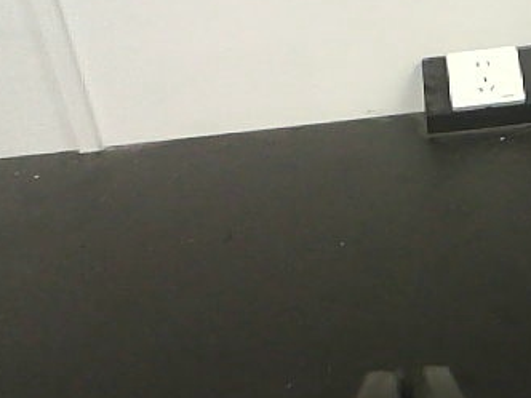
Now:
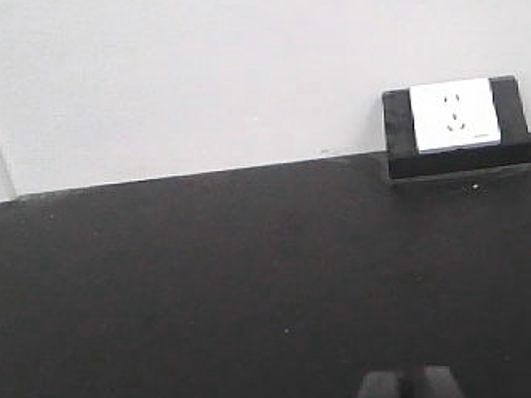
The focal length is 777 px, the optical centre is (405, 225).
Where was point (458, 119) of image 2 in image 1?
[488, 81]
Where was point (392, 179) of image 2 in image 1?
[429, 134]
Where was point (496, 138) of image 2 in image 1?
[521, 98]
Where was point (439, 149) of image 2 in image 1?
[470, 107]
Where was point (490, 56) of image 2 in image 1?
[517, 25]
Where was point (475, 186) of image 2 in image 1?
[502, 138]
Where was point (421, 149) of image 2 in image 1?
[455, 107]
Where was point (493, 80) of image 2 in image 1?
[520, 49]
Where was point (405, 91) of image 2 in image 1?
[442, 58]
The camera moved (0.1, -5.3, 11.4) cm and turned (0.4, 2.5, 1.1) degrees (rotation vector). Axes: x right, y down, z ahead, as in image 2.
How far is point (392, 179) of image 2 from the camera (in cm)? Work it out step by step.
Match in image 1: (429, 134)
Lens distortion: small
Without the rotation = (429, 134) rotated by (-0.4, -2.5, -1.1) degrees = (393, 139)
Shift in y = 139 - 179 = -40 px
Pixels from centre = 139 - 225 = -86 px
Depth = (focal length * move down - pixels from centre * move ahead) / shift = (777 * (-5.3) - (-86) * 11.4) / (-40) = (-4118.1 - (-980.4)) / (-40) = -3137.7 / (-40) = 78.4 cm
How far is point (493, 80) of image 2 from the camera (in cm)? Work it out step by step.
Match in image 1: (520, 49)
Lens distortion: small
Without the rotation = (520, 49) rotated by (-0.4, -2.5, -1.1) degrees = (482, 54)
Shift in y = 54 - 80 = -26 px
Pixels from centre = 54 - 225 = -171 px
Depth = (focal length * move down - pixels from centre * move ahead) / shift = (777 * (-5.3) - (-171) * 11.4) / (-26) = (-4118.1 - (-1949.4)) / (-26) = -2168.7 / (-26) = 83.4 cm
